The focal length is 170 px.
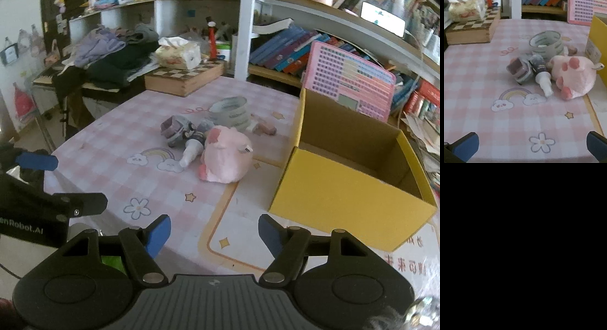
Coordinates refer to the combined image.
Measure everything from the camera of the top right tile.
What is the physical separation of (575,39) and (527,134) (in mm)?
407

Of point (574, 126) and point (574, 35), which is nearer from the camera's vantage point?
point (574, 126)

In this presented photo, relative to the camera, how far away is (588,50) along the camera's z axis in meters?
0.454

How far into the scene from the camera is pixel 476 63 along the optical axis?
1.375 feet

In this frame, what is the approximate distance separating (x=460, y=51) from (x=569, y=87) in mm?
340

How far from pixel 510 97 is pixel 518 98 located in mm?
15

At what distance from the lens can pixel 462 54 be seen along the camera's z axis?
455 mm

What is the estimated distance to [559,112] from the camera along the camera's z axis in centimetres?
30.1

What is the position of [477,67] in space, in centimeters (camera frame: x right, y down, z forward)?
(-12.0, -3.6, 40.6)

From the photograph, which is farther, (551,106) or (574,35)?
(574,35)

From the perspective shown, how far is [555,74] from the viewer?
1.100 feet

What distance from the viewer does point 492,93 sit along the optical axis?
1.099 ft

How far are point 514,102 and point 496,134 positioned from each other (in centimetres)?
7.9

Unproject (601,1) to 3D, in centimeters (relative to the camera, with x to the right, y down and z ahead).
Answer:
(33.9, -37.1, 64.2)

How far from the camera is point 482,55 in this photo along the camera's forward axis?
45.0 centimetres

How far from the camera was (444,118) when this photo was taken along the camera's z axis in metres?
0.282

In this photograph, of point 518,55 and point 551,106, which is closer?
point 551,106
